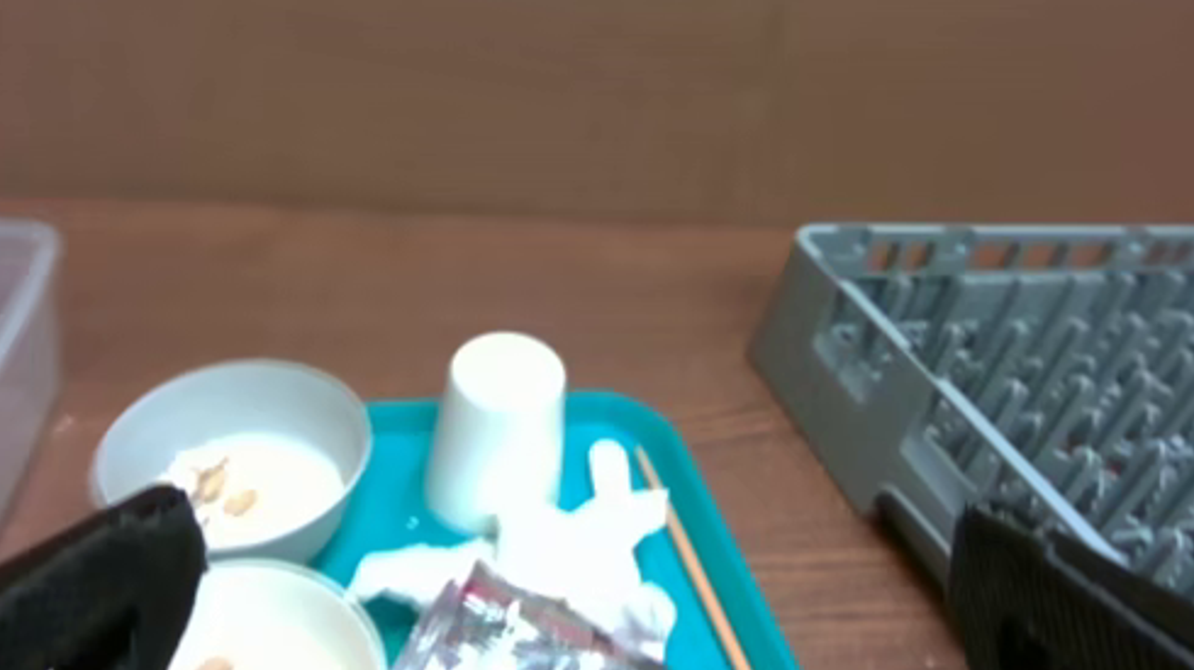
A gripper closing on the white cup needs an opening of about 6 centimetres.
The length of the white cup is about 10 centimetres.
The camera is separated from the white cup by 39 centimetres.
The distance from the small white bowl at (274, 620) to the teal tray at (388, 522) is 9 centimetres.
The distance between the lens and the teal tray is 40 centimetres.
